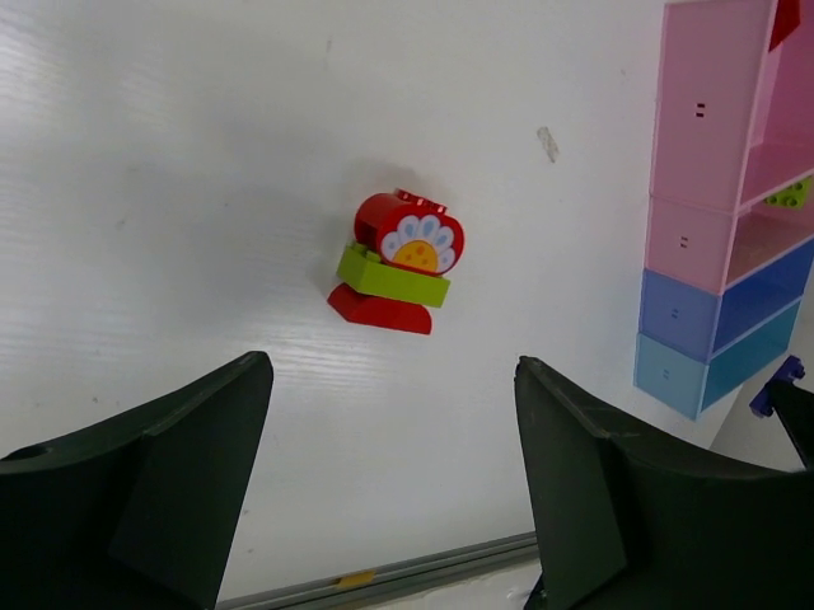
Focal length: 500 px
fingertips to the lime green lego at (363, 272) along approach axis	115 mm.
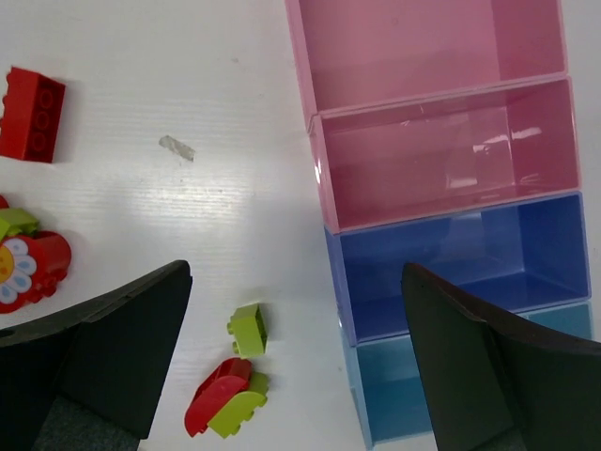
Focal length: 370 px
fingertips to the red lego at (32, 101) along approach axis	148 mm.
